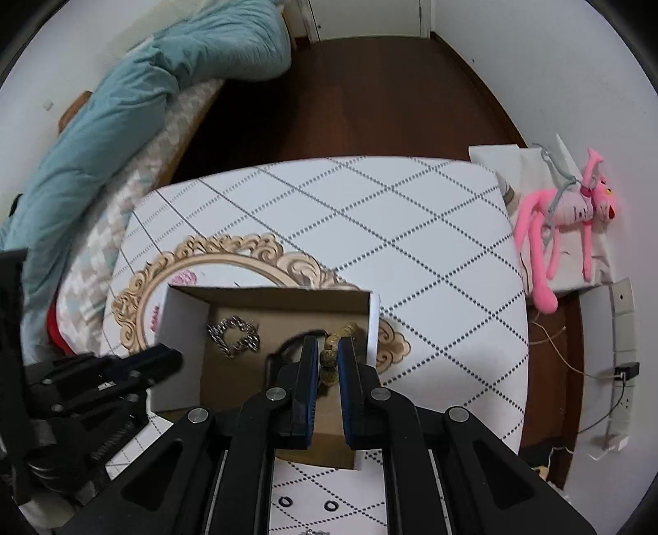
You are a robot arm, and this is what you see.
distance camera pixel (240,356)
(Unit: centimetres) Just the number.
23.2
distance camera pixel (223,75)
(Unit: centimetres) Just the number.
55.4
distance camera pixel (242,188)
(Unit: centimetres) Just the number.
29.8
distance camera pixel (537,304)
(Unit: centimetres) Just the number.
37.2
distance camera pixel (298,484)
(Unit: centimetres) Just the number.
18.4
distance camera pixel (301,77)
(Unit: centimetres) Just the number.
109.6
